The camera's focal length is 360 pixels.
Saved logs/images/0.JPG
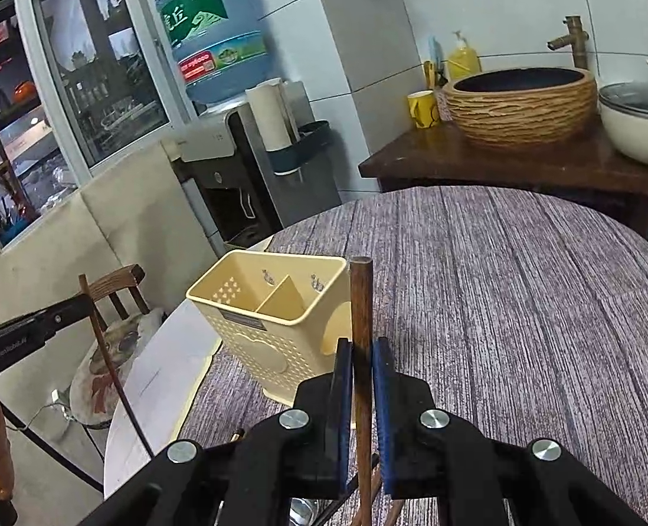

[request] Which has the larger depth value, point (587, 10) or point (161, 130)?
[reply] point (161, 130)
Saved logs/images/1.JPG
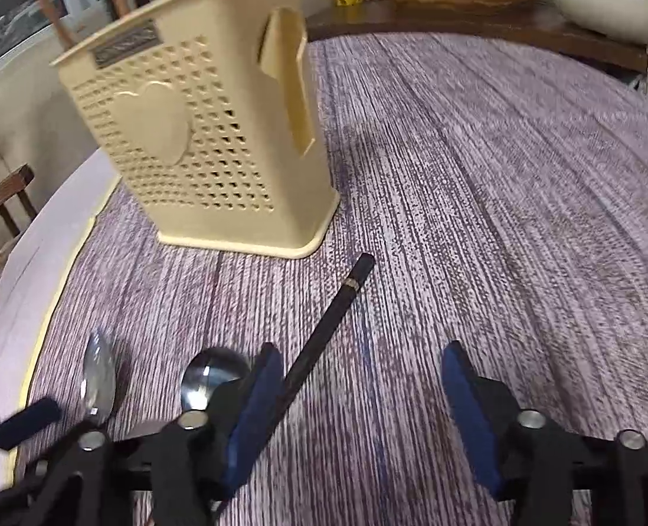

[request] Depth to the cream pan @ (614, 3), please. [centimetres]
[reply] about 33.5 centimetres
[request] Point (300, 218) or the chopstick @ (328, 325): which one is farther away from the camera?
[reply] point (300, 218)
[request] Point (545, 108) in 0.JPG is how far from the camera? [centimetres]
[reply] about 56.9 centimetres
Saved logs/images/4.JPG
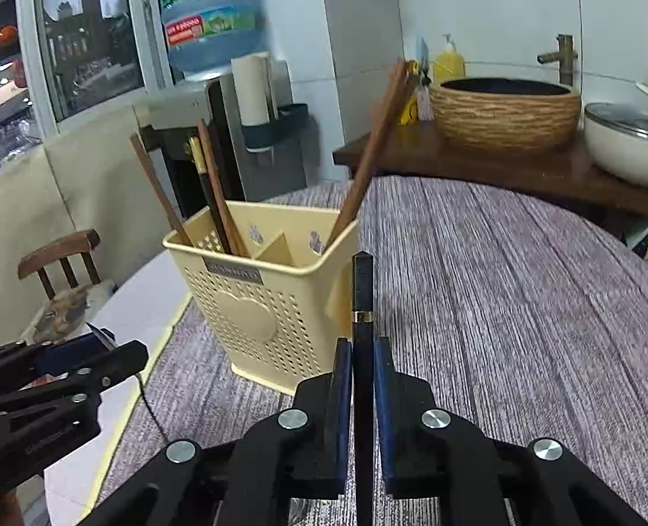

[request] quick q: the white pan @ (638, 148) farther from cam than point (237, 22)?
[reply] no
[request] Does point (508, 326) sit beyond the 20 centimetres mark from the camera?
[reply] yes
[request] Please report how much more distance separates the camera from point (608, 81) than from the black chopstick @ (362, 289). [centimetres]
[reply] about 58.3 centimetres
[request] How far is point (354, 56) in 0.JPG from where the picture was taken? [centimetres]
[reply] about 86.3 centimetres
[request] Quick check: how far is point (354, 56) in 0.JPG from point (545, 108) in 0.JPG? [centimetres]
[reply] about 52.4 centimetres
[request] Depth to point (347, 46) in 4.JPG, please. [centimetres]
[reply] about 85.1 centimetres
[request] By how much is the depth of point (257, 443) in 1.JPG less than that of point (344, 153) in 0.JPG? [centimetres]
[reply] 93.7 centimetres
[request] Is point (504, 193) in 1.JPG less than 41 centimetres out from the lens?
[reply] yes
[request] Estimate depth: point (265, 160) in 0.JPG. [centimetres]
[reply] about 91.0 centimetres
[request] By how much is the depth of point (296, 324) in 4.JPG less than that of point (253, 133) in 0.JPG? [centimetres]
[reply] 62.6 centimetres
